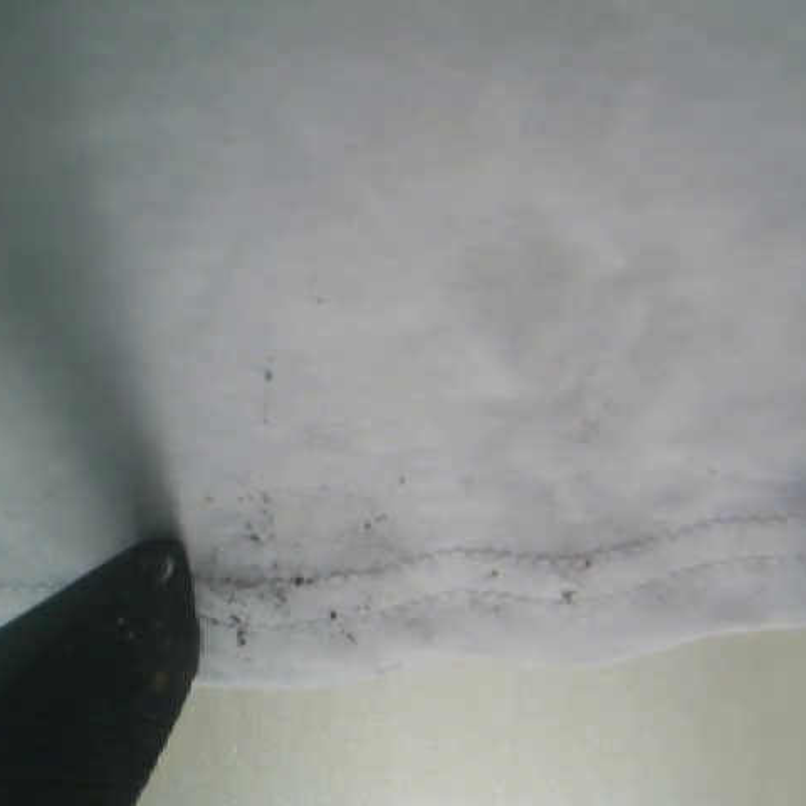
### Homework: in the wrist camera image, how far above or below the gripper axis is the hem at pixel x=521, y=571?
5 mm up

